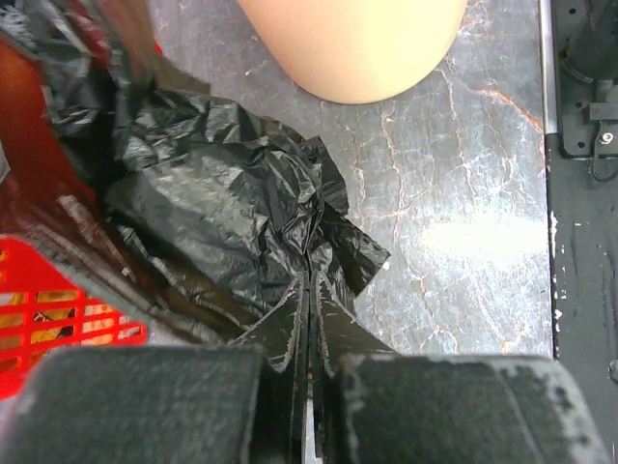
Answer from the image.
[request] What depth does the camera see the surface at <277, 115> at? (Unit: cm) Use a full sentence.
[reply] The range from the camera to the surface at <277, 115> is 44.4cm.
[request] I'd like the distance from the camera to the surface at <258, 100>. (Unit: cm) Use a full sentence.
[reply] Seen from the camera, the surface at <258, 100> lies at a depth of 45.4cm.
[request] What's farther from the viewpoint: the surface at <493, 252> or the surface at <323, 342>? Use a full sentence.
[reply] Comparing how far the surface at <493, 252> and the surface at <323, 342> are from the camera, the farther is the surface at <493, 252>.
